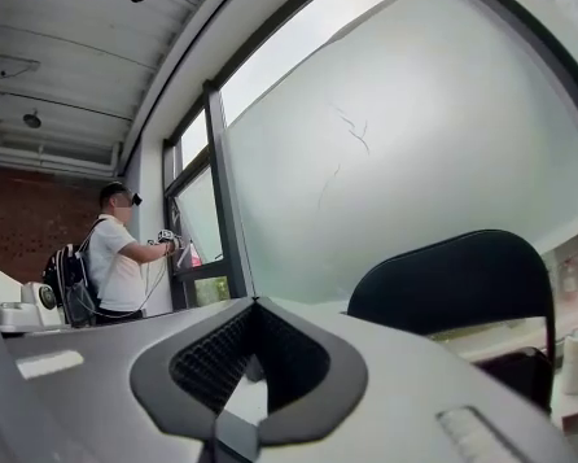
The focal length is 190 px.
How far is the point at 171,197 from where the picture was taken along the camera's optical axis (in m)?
1.663

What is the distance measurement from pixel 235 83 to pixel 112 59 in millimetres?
1168

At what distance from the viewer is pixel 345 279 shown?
785 millimetres

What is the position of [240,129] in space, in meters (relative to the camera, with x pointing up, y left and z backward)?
(0.656, 0.303, -1.125)

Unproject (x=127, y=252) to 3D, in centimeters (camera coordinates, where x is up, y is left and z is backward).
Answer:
(-12.3, 76.1, -76.0)

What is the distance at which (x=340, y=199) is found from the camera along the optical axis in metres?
0.786

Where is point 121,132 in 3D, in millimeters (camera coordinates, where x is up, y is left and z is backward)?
(1158, 2026, -1679)

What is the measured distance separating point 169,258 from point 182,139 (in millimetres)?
1240

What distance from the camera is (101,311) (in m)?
0.708

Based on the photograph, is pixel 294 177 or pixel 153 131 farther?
pixel 153 131

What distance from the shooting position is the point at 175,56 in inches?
39.27

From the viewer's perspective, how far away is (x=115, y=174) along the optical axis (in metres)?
1.880

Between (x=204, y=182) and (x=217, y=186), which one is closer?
(x=217, y=186)

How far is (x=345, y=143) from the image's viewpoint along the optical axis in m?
0.756

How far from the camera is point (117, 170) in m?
1.884

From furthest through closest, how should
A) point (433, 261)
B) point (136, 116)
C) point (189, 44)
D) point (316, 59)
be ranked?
point (136, 116)
point (189, 44)
point (316, 59)
point (433, 261)

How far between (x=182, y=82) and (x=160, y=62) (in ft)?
1.191

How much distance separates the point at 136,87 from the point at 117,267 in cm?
175.6

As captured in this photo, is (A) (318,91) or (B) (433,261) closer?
(B) (433,261)

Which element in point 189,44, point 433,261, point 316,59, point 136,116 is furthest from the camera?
point 136,116

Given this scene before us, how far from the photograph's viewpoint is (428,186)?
1.956 ft

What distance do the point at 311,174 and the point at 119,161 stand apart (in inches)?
102.29

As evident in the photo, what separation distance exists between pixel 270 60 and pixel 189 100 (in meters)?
0.893
